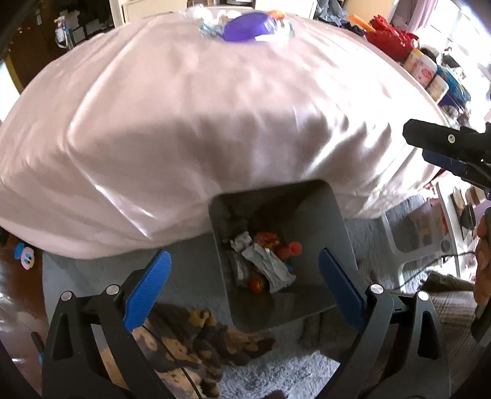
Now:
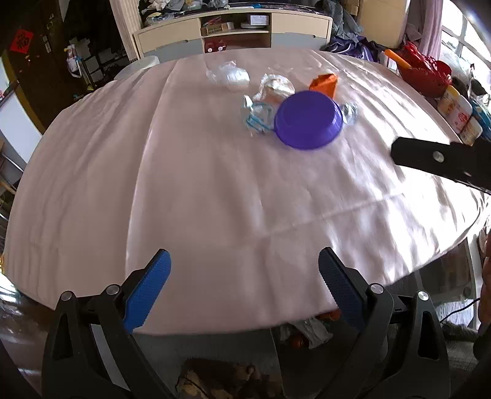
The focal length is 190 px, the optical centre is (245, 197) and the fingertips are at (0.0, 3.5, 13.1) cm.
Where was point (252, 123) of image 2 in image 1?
[204, 28]
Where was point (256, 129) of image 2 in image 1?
[206, 32]
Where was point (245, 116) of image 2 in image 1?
[200, 24]
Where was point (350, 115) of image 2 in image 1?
[285, 27]
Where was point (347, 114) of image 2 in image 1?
[284, 26]
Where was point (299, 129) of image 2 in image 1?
[237, 28]
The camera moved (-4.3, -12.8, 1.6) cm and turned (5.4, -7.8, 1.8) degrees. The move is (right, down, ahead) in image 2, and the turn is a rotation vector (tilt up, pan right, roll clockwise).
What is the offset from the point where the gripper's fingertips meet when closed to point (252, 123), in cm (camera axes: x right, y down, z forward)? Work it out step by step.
Match in image 1: (204, 28)
Lens distortion: too large to triangulate
Depth ≈ 17.7 cm
Right of the camera ≈ 0.6 cm
Down from the camera ≈ -7.4 cm
From the fingertips = (right, down, depth) − fingertips = (0.6, -7.4, 17.7) − (0.0, 3.5, 13.1) = (0.6, -10.9, 4.6) cm
Between the fingers? no
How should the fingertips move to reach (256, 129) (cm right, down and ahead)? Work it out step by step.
Match in image 1: (206, 32)
Lens distortion: too large to triangulate
Depth ≈ 18.5 cm
Right of the camera ≈ 1.1 cm
Down from the camera ≈ -7.0 cm
From the fingertips = (right, down, depth) − fingertips = (1.1, -7.0, 18.5) − (0.0, 3.5, 13.1) = (1.1, -10.5, 5.4) cm
Between the fingers? no
